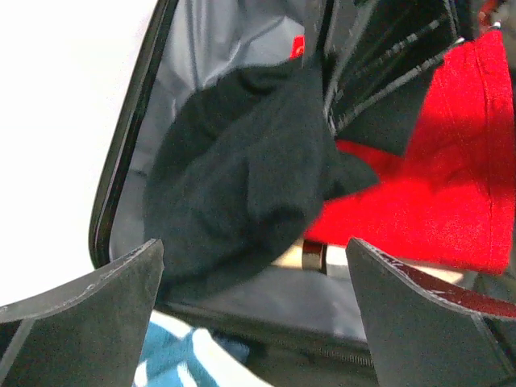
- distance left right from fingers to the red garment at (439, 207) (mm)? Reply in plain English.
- Taken left-right from the claw, the red garment is located 161 mm to the right.
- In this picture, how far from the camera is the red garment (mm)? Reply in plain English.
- From where the picture was taken, the red garment is about 275 mm away.
